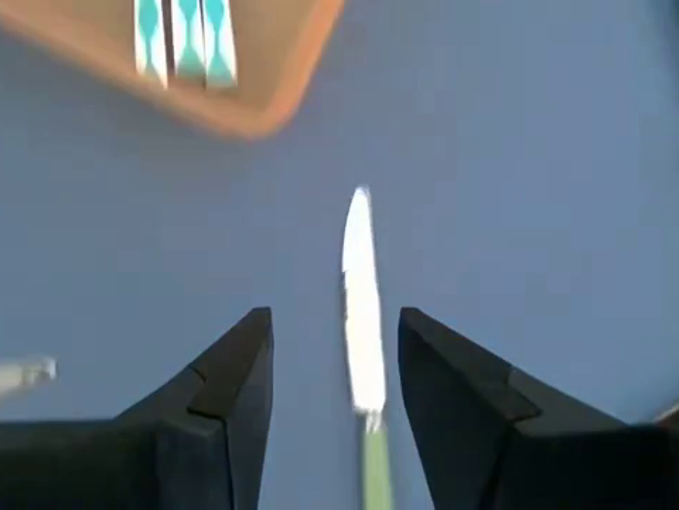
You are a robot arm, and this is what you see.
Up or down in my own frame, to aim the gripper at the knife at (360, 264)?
Down

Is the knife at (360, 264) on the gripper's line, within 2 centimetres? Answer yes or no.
No

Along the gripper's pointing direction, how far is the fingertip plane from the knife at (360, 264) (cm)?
~13.6 centimetres

